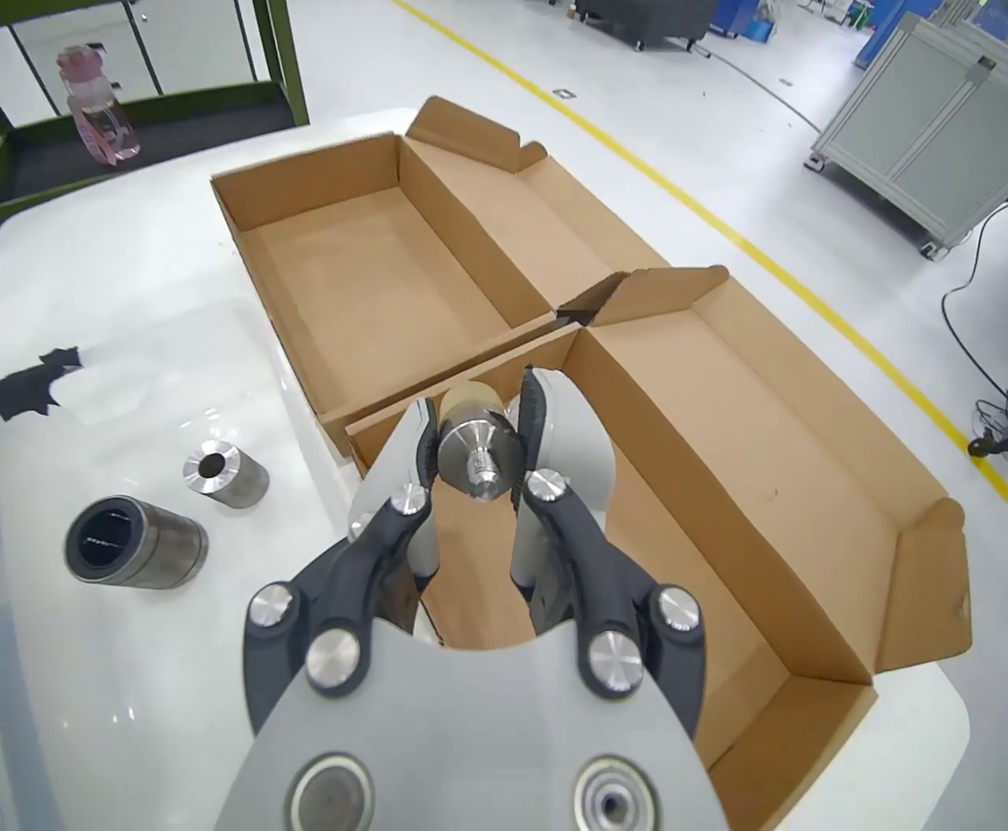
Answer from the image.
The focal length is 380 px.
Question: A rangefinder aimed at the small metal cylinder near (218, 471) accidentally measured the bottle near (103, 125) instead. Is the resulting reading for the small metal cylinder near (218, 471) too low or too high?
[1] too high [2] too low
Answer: 1

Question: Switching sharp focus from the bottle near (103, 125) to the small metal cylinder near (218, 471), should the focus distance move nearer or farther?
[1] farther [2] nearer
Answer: 2

